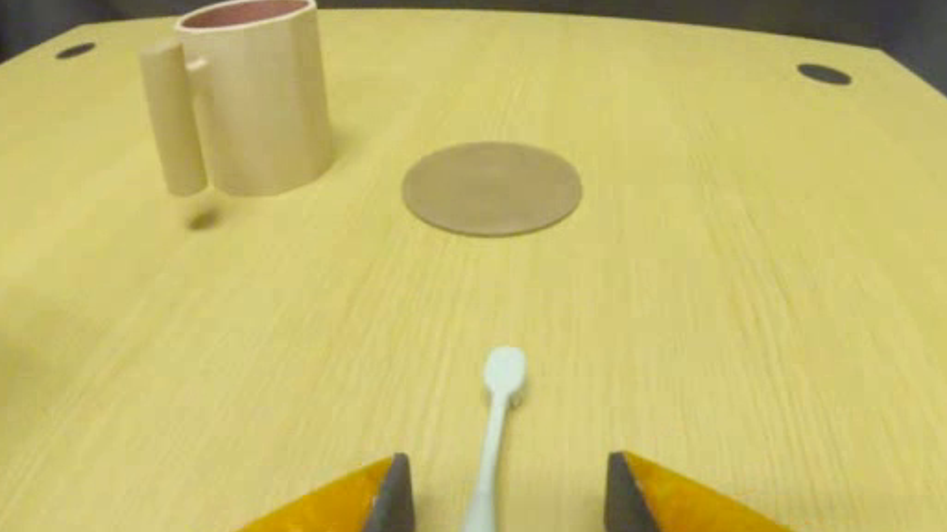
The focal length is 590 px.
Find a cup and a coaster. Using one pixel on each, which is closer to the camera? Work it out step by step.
Cup: at (235, 85), depth ≈ 26.8 cm
Coaster: at (480, 187), depth ≈ 31.8 cm
Depths: 26.8 < 31.8
Closer: cup
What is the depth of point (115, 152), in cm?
35.2
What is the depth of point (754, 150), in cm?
36.9
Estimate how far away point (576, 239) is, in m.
0.278
